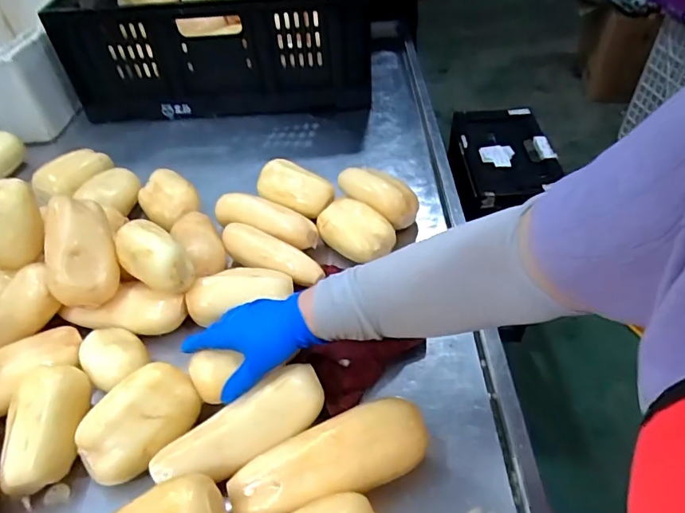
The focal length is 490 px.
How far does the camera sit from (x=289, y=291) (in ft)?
2.046

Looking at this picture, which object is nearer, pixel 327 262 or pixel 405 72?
pixel 327 262

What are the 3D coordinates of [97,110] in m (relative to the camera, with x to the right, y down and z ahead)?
(-0.523, -0.312, 1.038)

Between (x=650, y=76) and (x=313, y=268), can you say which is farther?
(x=650, y=76)

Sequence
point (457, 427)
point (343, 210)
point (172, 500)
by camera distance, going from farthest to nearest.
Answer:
1. point (343, 210)
2. point (457, 427)
3. point (172, 500)

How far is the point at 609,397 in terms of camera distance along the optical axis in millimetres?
1427

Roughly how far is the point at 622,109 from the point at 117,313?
2654 millimetres

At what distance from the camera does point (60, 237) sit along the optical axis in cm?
57.3

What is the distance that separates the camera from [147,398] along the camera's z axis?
1.646 ft

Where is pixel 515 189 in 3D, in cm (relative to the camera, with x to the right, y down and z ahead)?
(41.3, -16.1, 116.3)

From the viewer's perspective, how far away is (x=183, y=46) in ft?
3.153

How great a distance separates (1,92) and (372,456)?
97.4cm

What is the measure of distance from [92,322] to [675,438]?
622mm

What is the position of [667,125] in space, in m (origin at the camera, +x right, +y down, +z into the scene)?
(0.162, -0.065, 0.243)

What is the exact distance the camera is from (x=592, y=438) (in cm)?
142.4

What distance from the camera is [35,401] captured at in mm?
502

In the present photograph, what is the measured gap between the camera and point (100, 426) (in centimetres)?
48.5

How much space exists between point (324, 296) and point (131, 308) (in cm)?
28.9

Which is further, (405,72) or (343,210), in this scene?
(405,72)

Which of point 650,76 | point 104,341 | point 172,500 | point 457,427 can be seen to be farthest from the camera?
point 650,76

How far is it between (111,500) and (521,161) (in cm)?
116.1

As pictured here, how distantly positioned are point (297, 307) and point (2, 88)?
834 millimetres

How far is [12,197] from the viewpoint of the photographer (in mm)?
597
